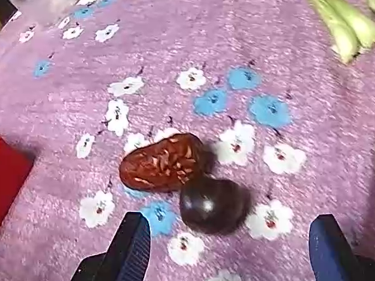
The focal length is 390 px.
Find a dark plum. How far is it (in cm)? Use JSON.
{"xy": [214, 205], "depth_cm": 15.6}
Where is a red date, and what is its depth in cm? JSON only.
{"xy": [164, 162], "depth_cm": 17.4}
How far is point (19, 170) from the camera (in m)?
0.244
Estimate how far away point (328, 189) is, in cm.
15.6
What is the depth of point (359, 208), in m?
0.146
